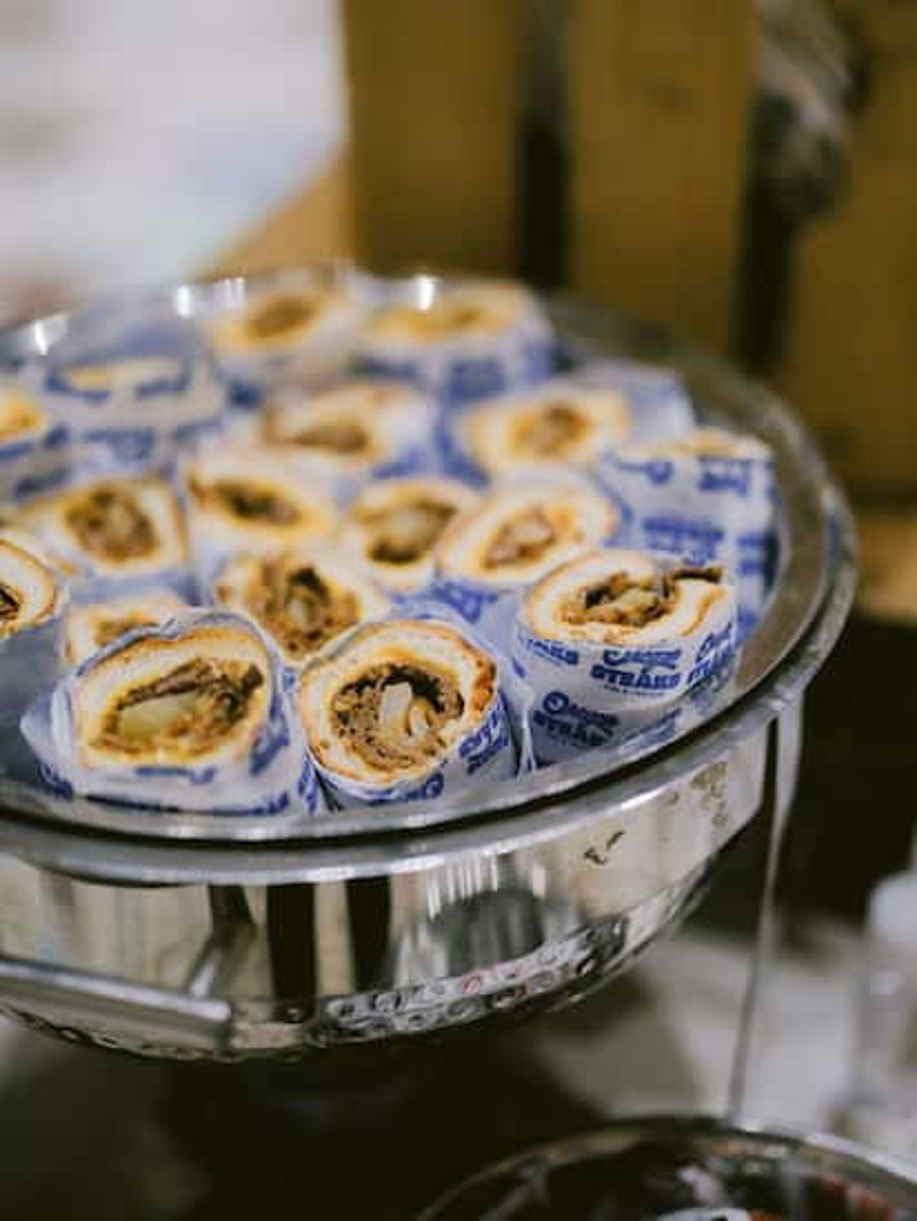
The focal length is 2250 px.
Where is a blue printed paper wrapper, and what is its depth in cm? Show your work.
Position in the image: (178, 742)
Edges: (25, 715), (296, 729)
Span in pixels = sqrt((296 - 25)**2 + (729 - 715)**2) = 271 px
Real span ~ 7.3 cm
Distance from the camera = focal length * real span / span in pixels = 2250 * 7.3 / 271 = 60.6 cm
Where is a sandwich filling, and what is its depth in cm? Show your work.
Position in the image: (180, 709)
Edges: (96, 742), (263, 678)
Span in pixels = sqrt((263 - 96)**2 + (742 - 678)**2) = 179 px
Real span ~ 4.9 cm
Distance from the camera = focal length * real span / span in pixels = 2250 * 4.9 / 179 = 61.6 cm
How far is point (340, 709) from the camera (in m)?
0.636
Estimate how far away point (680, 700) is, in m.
0.633
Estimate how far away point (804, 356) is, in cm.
88.7
